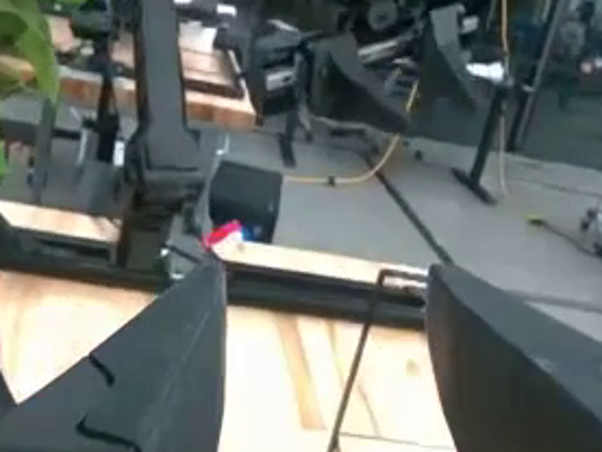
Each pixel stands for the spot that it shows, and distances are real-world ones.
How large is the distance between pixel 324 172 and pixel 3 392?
406.8cm

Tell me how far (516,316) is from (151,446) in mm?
49

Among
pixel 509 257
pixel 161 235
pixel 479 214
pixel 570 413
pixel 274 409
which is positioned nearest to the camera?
pixel 570 413

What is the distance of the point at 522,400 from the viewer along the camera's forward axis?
3.12 inches

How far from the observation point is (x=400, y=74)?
0.467 m

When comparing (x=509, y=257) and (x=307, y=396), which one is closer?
(x=307, y=396)

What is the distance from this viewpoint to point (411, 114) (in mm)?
450

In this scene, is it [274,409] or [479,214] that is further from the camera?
[479,214]

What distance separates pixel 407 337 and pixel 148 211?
0.321 m

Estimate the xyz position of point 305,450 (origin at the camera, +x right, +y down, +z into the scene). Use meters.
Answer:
(0.003, 0.179, 0.584)

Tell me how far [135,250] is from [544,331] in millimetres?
709

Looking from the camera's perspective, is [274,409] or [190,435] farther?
[274,409]

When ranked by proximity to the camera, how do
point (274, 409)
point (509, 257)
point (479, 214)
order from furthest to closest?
point (479, 214) → point (509, 257) → point (274, 409)

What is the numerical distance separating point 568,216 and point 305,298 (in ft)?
14.428

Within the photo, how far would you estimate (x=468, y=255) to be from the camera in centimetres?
368.5

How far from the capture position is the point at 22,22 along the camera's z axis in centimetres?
27.9

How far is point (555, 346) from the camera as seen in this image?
3.17 inches

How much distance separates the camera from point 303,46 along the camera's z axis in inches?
17.48

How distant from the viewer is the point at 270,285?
819 mm

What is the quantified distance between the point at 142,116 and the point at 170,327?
0.672 m

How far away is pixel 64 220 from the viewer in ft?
2.819

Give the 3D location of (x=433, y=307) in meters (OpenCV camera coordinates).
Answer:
(0.020, 0.012, 0.108)

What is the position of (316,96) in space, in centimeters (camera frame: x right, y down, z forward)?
(0.9, -8.5, 46.1)
